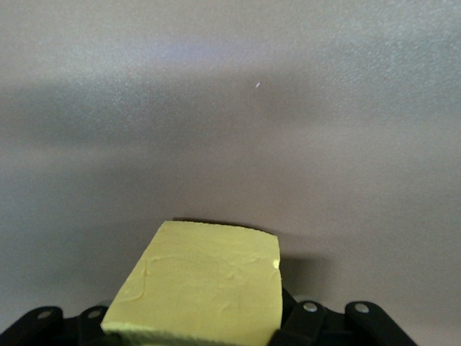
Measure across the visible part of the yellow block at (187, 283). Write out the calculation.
True size ~ 6.1 cm
Endpoints: (125, 281), (281, 287)
Apparent size = sqrt((281 - 125)**2 + (287 - 281)**2) = 156 px
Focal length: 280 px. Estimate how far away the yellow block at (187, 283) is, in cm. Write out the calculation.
Distance from the camera = focal length * true size / apparent size = 280 * 6.1 / 156 = 10.9 cm
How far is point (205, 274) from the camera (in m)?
0.113
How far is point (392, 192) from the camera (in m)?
0.128
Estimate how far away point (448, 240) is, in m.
0.131
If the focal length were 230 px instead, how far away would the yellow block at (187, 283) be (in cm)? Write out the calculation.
Distance from the camera = focal length * true size / apparent size = 230 * 6.1 / 156 = 9.0 cm
